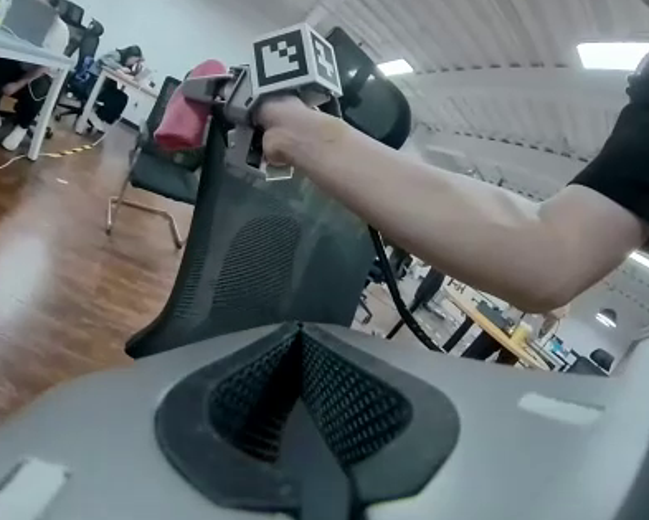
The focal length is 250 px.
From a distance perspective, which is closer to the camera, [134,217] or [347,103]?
[347,103]

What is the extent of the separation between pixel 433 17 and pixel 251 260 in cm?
289.9

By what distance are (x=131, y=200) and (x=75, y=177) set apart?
1.559 feet

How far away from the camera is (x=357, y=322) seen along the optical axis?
2.241 m

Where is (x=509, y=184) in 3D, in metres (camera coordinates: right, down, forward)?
(3.313, -1.190, 3.822)

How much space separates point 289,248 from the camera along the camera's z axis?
458 mm

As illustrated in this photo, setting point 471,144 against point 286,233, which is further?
point 471,144

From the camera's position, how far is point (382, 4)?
5.851 ft

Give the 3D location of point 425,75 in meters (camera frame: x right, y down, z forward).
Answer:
(1.432, -2.392, 2.683)

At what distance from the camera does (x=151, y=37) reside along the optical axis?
6.674 feet

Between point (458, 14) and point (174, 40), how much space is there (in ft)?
11.516

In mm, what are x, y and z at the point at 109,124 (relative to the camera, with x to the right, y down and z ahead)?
(-2352, -1390, 1879)

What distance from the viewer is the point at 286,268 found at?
46.2cm

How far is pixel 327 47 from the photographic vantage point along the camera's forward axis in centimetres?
21.1

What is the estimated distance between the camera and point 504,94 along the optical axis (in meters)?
1.906

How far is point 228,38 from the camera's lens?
97.29 inches

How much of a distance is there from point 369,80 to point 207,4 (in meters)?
3.874

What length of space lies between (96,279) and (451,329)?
3.904 metres

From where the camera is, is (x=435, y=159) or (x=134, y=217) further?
(x=435, y=159)

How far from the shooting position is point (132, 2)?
163.9 cm

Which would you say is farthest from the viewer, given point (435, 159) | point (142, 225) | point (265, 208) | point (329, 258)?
point (435, 159)

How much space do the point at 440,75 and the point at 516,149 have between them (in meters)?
1.548

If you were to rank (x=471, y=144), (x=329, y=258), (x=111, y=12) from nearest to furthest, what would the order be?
(x=329, y=258), (x=111, y=12), (x=471, y=144)
